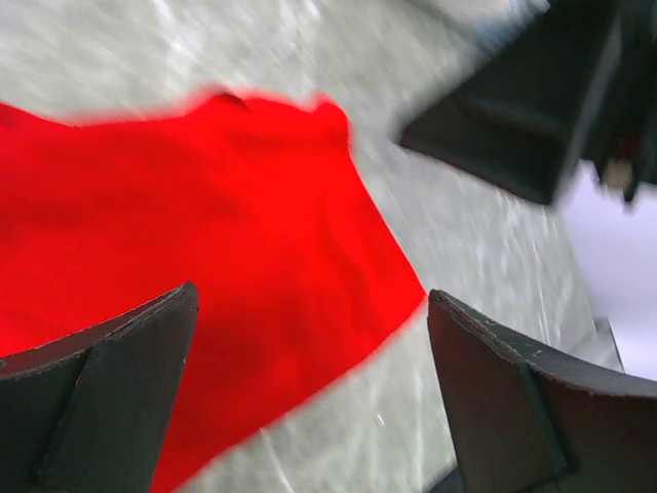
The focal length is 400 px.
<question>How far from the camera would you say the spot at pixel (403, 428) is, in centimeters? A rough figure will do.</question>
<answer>34 cm.</answer>
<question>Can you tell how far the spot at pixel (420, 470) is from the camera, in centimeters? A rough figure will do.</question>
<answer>34 cm.</answer>
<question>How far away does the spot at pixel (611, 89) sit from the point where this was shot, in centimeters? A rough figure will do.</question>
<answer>12 cm.</answer>
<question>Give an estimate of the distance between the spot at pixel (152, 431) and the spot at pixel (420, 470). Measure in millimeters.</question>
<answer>294 mm.</answer>
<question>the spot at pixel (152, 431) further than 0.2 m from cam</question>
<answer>No.</answer>
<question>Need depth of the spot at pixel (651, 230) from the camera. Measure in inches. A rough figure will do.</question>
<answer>21 in.</answer>
